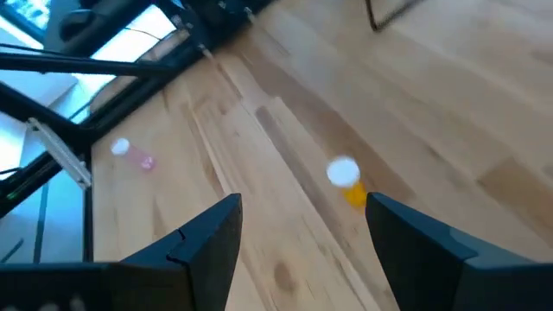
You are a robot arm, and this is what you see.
[request] Name the side of the pink bottle at x=123, y=149 where the white cap at x=342, y=169 isn't, right or left.
[reply] left
[request] Suppose you list the objects from nearest to farthest relative to the camera. Is the white cap at x=342, y=169 listed later than the pink bottle at x=123, y=149?
[reply] no
[request] Suppose the white cap at x=342, y=169 and the pink bottle at x=123, y=149 swapped spots. In the image, which side of the pink bottle at x=123, y=149 would the white cap at x=342, y=169 then be on: left or right?
[reply] left
